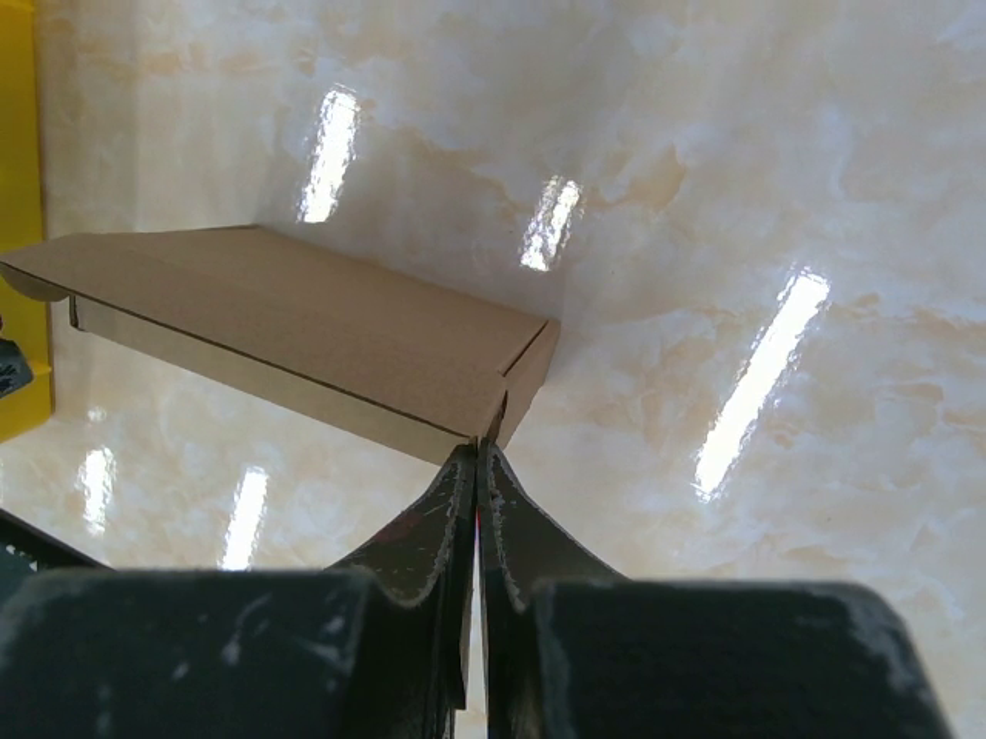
Versus the yellow plastic tray at column 25, row 408, is the box at column 416, row 365 further right or further left in the image? Format: JSON -> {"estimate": "right"}
To end up at the box at column 416, row 365, does the yellow plastic tray at column 25, row 408 have to move farther from the camera or closer to it? Format: JSON -> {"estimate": "closer"}
